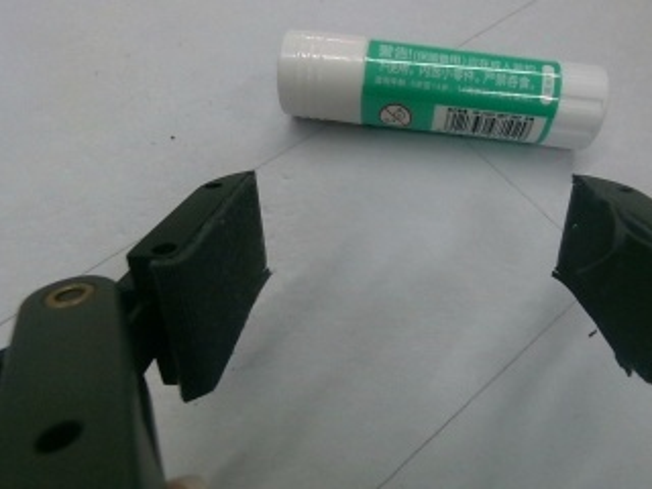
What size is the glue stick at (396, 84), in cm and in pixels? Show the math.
Actual size ≈ 9.6 cm
Edges: (277, 70), (603, 109)
Size in the image = √((603 - 277)² + (109 - 70)²) = 328 px
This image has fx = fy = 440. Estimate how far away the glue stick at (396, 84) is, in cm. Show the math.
Depth = focal length × actual size / size in the image = 440 × 9.6 / 328 = 12.9 cm
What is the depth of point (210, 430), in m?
0.11
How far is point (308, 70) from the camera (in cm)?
13.0
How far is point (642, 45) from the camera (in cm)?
16.6
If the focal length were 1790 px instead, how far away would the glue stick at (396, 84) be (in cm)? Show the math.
Depth = focal length × actual size / size in the image = 1790 × 9.6 / 328 = 52.4 cm
